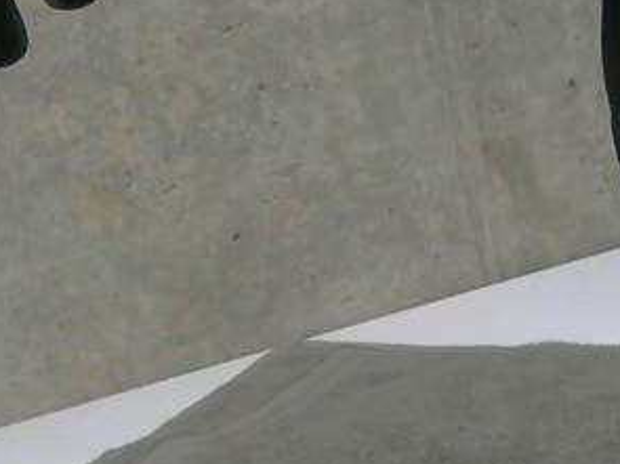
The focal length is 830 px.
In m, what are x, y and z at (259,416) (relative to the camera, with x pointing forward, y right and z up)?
(0.552, -0.034, -0.125)

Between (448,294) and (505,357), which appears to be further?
(448,294)

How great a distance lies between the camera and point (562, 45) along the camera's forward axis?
0.695 meters

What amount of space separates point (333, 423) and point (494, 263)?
0.273 metres

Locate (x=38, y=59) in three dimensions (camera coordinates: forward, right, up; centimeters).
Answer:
(63.0, -20.4, 13.0)

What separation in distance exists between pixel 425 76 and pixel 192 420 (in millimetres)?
332

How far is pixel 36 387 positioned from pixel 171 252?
0.512 ft

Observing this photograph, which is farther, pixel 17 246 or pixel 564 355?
pixel 17 246

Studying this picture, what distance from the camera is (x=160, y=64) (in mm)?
645

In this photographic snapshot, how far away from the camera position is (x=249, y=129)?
66.4 centimetres

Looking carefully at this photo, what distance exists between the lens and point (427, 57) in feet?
2.226

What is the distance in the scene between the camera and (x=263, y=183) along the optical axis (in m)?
0.674

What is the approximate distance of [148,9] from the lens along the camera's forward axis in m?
0.637

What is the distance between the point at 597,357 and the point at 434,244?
0.231 meters

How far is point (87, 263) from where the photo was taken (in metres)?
0.662

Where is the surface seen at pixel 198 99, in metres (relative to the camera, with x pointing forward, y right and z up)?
(0.654, -0.087, 0.103)

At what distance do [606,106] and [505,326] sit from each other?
0.237 m

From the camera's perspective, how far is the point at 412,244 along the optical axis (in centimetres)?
70.3

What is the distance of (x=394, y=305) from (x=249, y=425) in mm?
210

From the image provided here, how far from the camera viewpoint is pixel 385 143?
68.5cm
